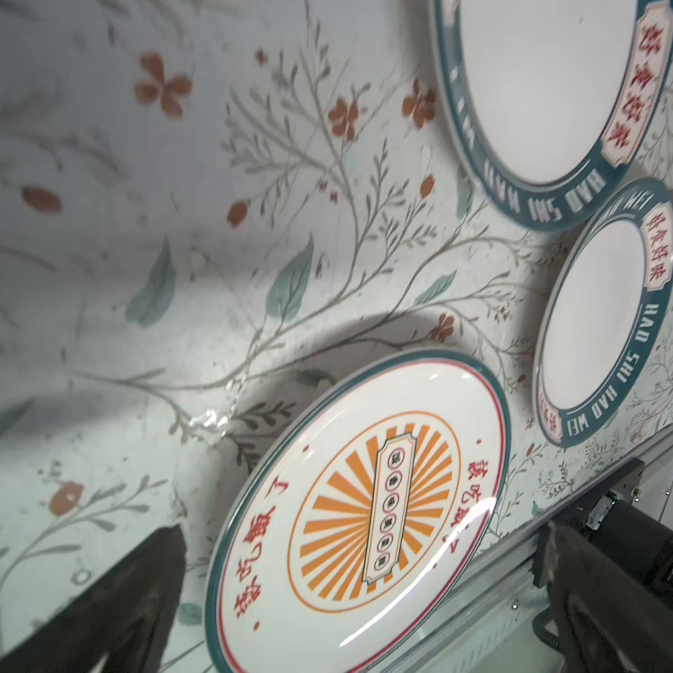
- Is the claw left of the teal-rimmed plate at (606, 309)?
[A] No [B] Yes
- [B]
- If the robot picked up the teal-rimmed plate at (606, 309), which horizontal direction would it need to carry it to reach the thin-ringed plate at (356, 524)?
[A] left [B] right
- [A]
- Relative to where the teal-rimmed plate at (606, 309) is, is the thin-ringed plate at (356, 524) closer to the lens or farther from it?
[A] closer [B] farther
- [A]
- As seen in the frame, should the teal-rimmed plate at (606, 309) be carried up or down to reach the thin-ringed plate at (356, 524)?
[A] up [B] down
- [B]
